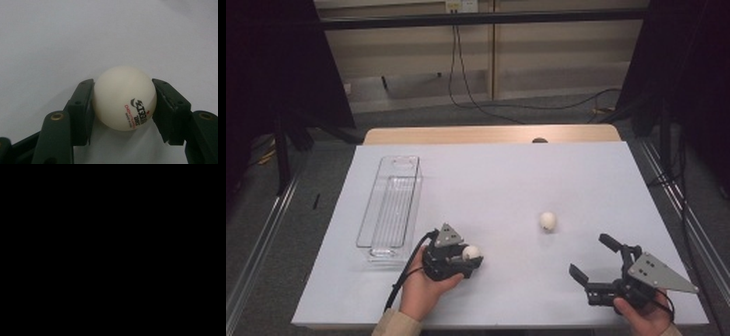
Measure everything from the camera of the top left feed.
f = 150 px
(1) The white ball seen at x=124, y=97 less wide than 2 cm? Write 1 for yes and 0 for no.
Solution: 0
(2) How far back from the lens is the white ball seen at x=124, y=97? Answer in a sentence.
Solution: The camera is 7.3 cm from the white ball seen at x=124, y=97.
